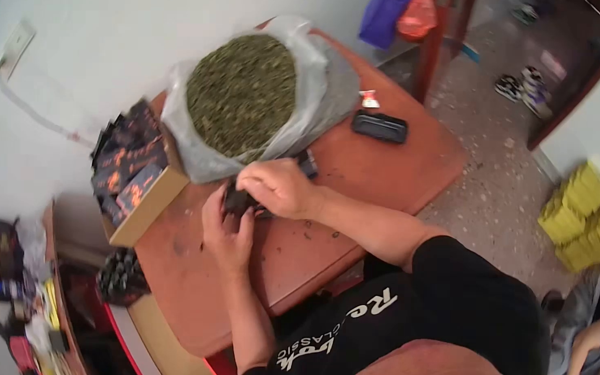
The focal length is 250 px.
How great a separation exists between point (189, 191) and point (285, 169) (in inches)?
12.84

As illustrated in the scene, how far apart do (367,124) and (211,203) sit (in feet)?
1.082

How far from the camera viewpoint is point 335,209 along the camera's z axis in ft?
1.190

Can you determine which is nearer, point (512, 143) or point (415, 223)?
point (415, 223)

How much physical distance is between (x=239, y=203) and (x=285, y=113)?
179mm

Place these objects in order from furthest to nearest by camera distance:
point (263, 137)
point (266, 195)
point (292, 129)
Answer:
point (263, 137) → point (292, 129) → point (266, 195)

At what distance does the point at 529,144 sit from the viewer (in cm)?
111.6

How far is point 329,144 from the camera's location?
48.6 centimetres

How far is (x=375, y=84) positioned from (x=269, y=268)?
1.516 feet

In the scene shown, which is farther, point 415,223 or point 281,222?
point 281,222

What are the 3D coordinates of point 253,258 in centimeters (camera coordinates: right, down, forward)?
(-9.0, 13.6, 46.5)

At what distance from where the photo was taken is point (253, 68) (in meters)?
0.440

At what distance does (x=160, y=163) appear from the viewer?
1.863ft

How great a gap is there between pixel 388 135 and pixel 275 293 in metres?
0.377

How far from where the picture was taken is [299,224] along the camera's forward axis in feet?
1.510

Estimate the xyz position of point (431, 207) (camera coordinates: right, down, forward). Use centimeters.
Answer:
(65.9, 10.2, 112.8)

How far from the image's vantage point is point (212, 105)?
0.437 m

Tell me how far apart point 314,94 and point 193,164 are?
0.876 ft

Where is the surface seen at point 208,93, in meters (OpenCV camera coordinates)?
(-0.177, -0.177, 0.431)

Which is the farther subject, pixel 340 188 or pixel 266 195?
pixel 340 188

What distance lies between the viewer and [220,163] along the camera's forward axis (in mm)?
423

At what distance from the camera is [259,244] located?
468 mm

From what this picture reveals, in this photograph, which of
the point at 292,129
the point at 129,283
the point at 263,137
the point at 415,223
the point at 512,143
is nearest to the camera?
the point at 415,223
